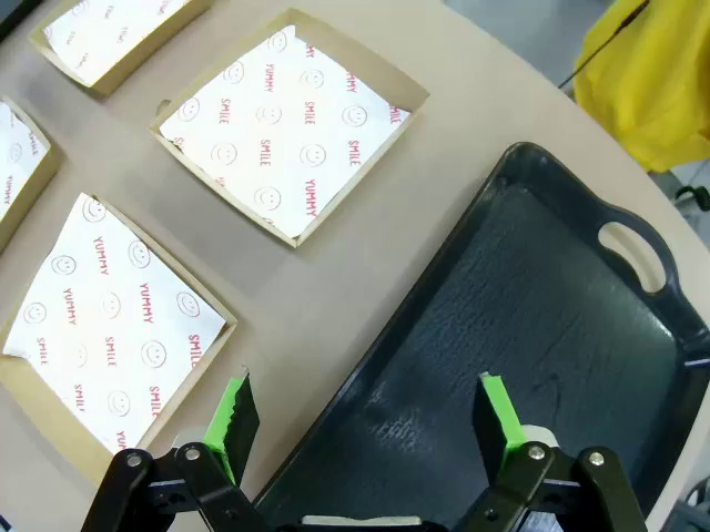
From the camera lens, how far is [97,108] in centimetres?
25.4

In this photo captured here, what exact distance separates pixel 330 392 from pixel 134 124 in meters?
0.24

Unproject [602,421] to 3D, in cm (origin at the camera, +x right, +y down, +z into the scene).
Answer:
(19.5, 11.6, 26.2)

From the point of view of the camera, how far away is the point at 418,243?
0.27 meters

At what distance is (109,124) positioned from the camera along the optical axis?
0.832ft

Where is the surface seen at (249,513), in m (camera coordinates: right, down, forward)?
(-0.022, 0.048, 0.069)

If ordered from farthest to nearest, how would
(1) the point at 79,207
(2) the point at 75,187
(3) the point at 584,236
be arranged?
1. (3) the point at 584,236
2. (2) the point at 75,187
3. (1) the point at 79,207

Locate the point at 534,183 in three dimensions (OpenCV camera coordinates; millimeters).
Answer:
(135, -70, 281)

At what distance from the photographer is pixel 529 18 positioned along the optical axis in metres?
0.99

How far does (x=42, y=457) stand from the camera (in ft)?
0.68

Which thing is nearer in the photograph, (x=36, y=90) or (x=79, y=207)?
(x=79, y=207)

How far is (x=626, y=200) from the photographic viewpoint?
0.30 m

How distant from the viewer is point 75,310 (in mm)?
228

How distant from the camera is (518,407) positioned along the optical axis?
0.25m

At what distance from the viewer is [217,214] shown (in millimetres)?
255

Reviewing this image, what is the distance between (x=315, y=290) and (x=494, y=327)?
122mm

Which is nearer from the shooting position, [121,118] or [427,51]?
[121,118]

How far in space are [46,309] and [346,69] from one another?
281 millimetres

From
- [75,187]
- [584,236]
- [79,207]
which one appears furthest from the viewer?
[584,236]

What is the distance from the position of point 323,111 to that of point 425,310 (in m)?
0.16

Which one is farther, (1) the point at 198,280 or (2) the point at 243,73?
(2) the point at 243,73

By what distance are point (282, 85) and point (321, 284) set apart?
0.15 m

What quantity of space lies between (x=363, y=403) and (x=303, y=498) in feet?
0.24
